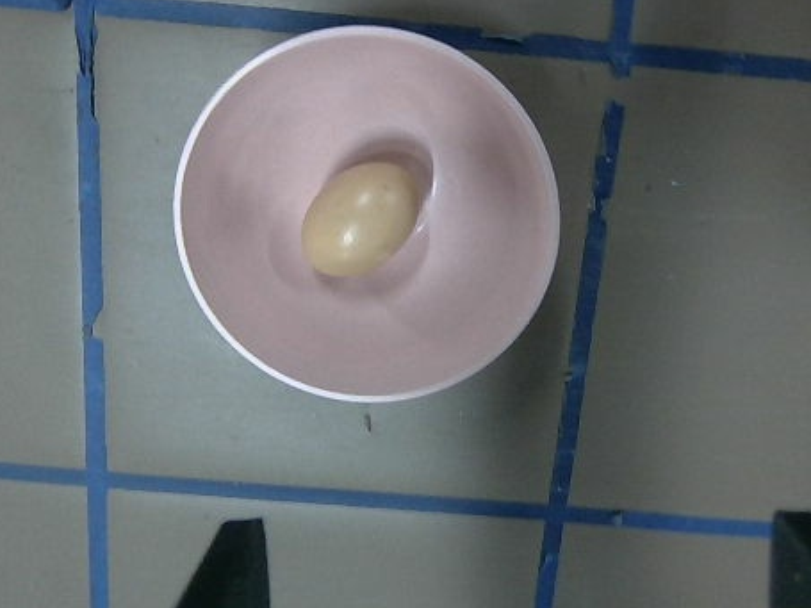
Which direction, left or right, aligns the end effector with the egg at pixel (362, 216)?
left

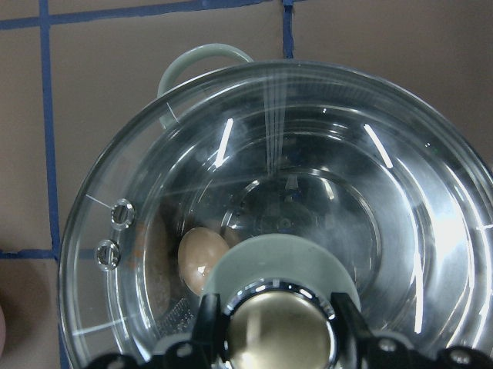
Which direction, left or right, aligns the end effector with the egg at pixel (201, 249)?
left

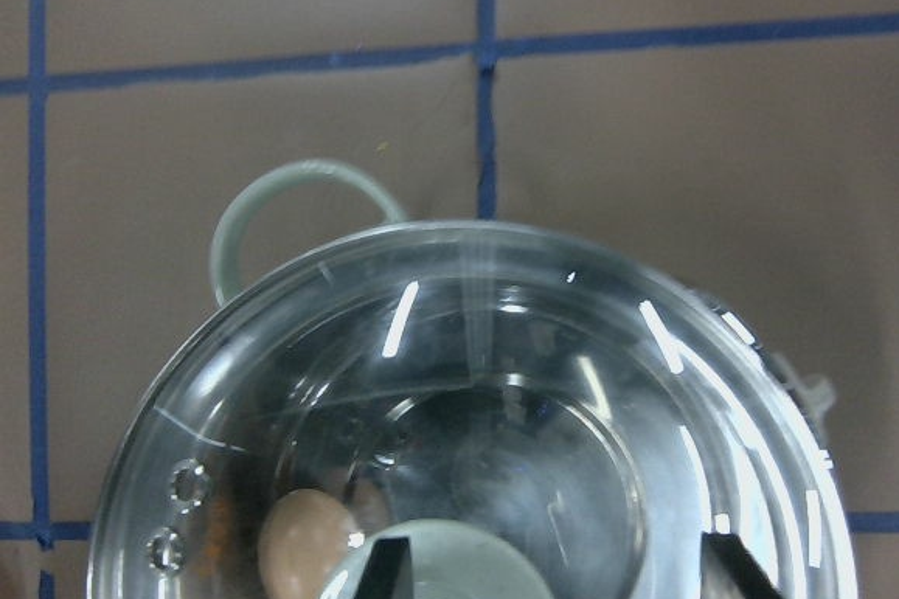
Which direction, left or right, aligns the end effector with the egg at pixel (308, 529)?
left

